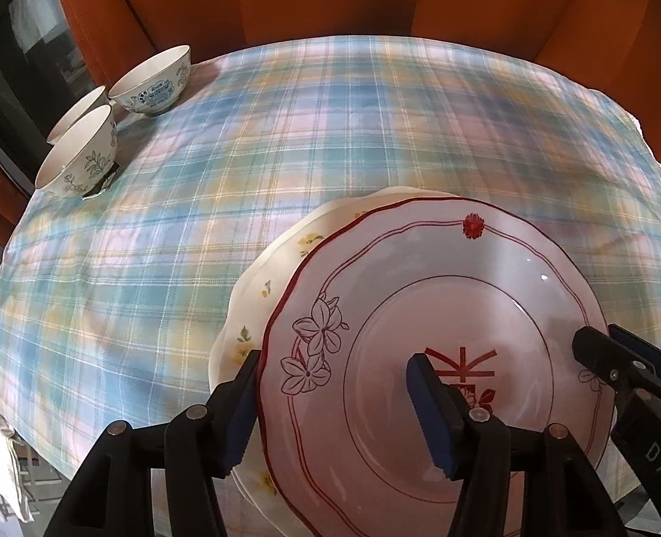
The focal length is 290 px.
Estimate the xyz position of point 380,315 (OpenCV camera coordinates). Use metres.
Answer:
(0.022, 0.021, 0.128)

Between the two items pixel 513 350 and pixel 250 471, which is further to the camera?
pixel 513 350

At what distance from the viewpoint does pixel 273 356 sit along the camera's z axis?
0.097 metres

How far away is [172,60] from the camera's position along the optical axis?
0.911ft

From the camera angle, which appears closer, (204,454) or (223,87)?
(204,454)

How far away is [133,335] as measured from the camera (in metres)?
0.171

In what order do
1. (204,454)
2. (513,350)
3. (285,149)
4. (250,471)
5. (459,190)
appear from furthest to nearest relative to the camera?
(285,149) > (459,190) > (513,350) > (250,471) > (204,454)

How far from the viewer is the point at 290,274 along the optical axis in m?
0.136

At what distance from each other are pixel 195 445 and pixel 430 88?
362mm

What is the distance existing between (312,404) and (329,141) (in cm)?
21.0

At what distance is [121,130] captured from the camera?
0.983 feet

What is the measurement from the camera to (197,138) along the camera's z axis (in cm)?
25.6

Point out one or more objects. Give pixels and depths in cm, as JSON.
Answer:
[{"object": "plaid-clothed table", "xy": [334, 133], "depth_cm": 23.8}]

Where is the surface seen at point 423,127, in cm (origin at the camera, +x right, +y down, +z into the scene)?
(8.6, -13.3, 23.7)

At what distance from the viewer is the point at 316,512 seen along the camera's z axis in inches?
2.77

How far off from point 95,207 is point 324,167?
25.3 centimetres

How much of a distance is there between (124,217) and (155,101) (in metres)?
0.163

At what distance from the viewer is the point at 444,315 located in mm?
130
